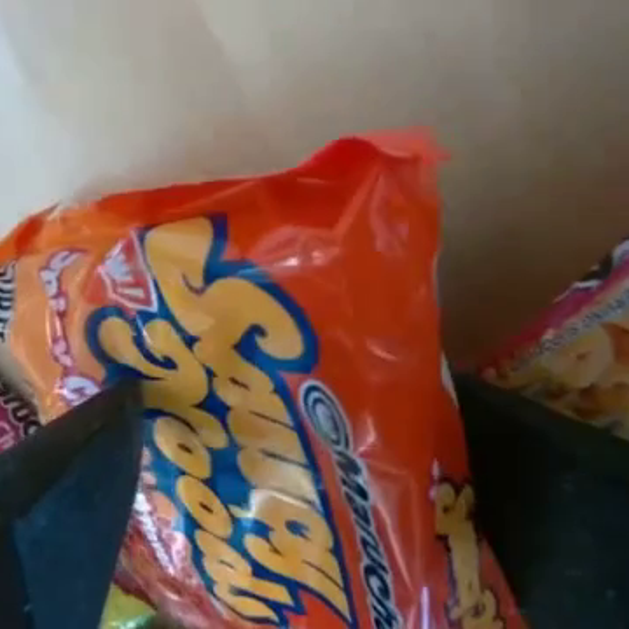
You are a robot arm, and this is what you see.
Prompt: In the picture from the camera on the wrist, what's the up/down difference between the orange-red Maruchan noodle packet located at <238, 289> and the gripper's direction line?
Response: You need 3.1 centimeters up.

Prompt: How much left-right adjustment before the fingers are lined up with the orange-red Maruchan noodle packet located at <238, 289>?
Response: Looks like 1.1 centimeters left.

